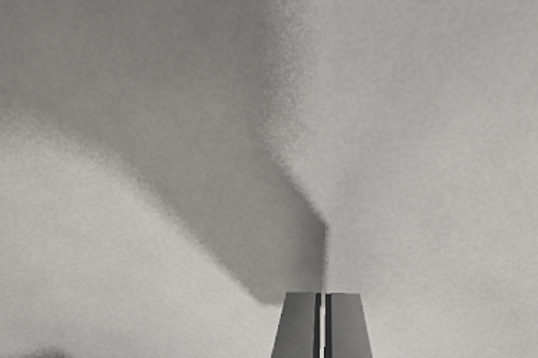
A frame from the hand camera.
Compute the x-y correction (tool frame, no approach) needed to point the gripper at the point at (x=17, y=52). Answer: left 46 mm, up 48 mm
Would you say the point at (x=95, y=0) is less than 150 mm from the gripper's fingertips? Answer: yes
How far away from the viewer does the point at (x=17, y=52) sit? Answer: approx. 68 mm
